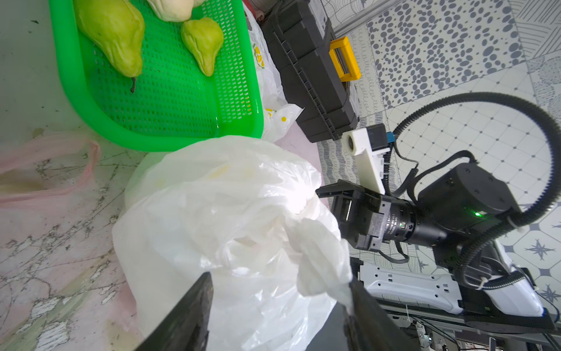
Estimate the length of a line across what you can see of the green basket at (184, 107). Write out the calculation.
True size ≈ 26.9 cm
Edge pixels: (59, 75), (256, 75)
Size in the image = 256 - 59 = 197 px
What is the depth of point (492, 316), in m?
0.36
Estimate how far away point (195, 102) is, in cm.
37.1
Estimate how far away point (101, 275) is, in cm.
23.2
